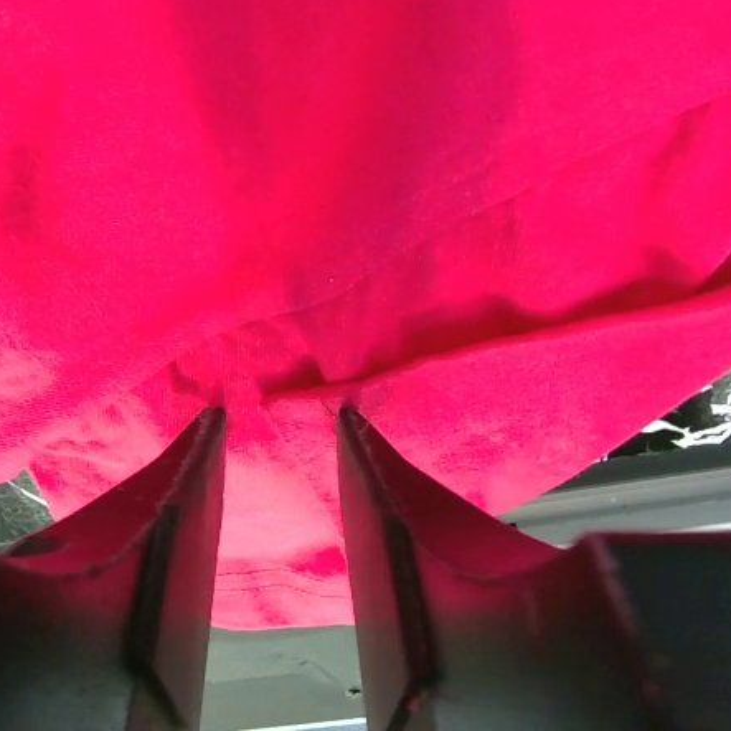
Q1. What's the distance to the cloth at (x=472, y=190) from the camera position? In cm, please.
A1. 11.0 centimeters

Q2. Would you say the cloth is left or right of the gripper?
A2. right

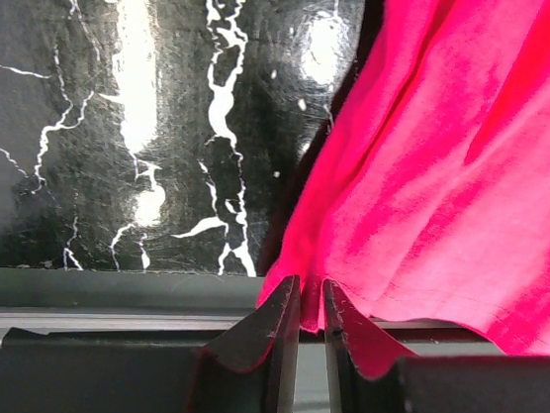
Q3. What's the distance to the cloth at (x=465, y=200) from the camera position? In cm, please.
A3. 17.0 centimeters

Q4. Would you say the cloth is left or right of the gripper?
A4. right

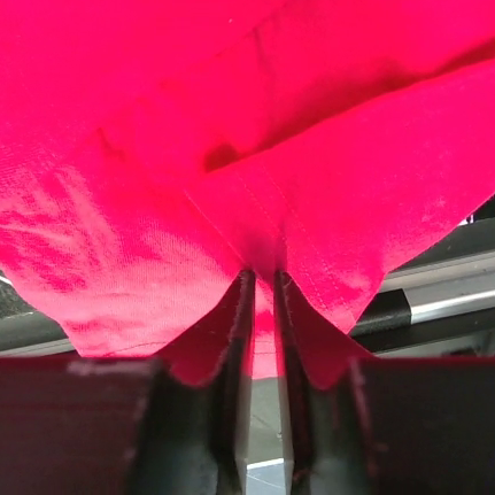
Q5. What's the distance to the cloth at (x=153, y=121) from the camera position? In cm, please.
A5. 11.3 centimeters

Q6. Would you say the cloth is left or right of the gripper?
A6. left

